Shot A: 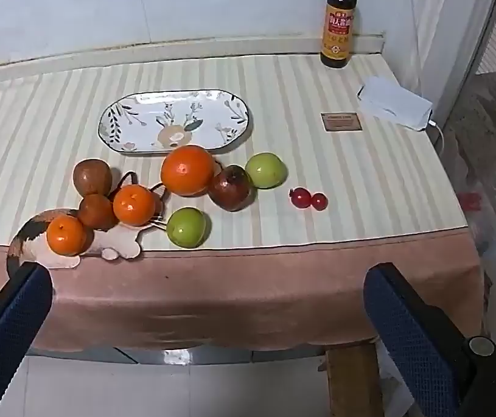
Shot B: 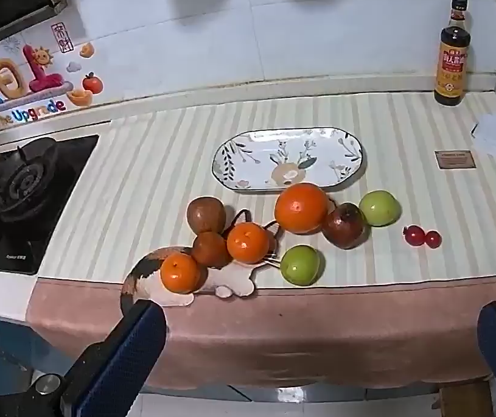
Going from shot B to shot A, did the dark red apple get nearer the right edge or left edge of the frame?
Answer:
left edge
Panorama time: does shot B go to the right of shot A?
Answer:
no
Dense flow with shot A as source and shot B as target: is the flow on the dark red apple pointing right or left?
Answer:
right
